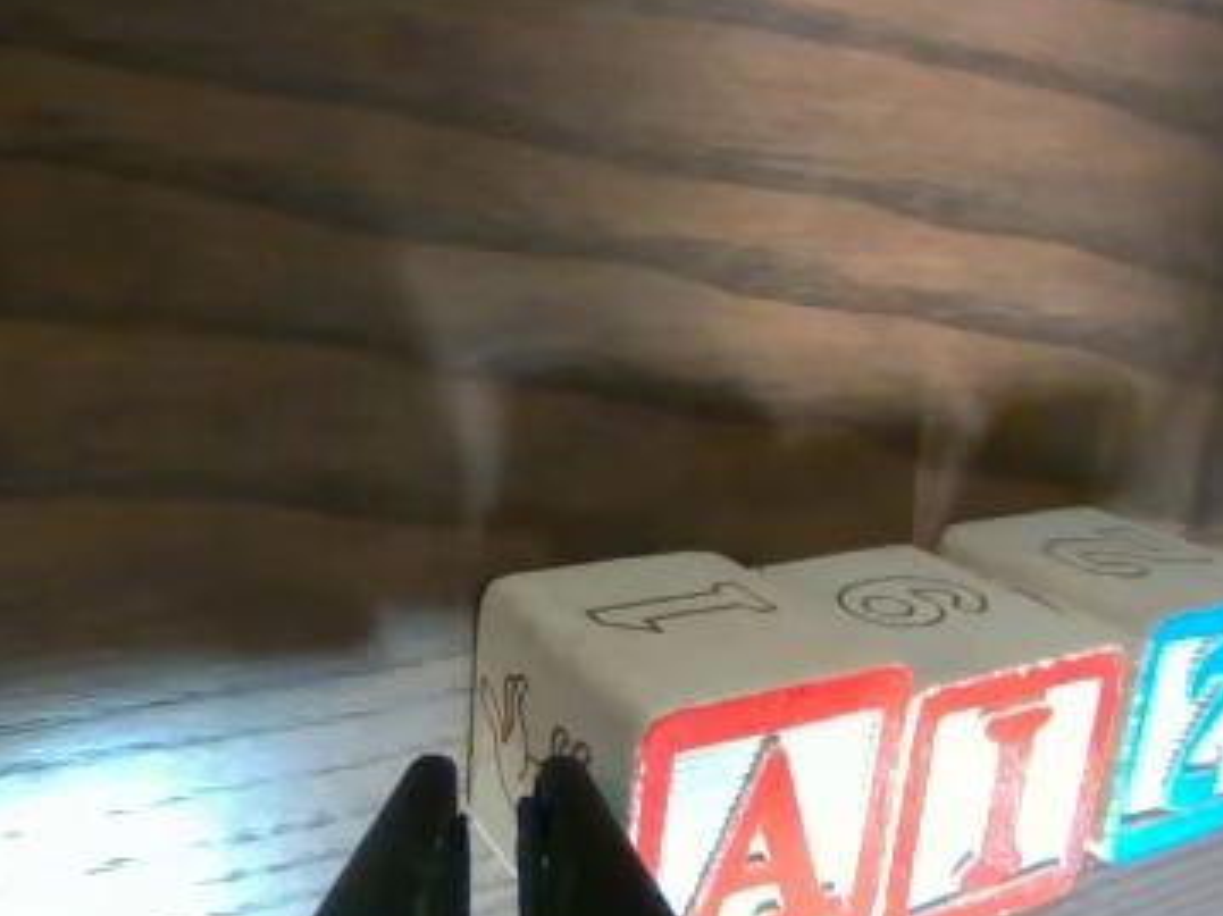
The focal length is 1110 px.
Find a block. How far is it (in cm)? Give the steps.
Position in the image: (1010, 662)
Edges: (928, 555), (1024, 907)
Span in pixels = √((1024 − 928)² + (907 − 555)²) = 365 px
Actual span ≈ 3.8 cm
Distance from the camera = focal length × actual span / span in pixels = 1110 × 3.8 / 365 = 11.6 cm
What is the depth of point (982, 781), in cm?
10.7
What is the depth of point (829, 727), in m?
0.10
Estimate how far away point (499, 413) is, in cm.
10.9
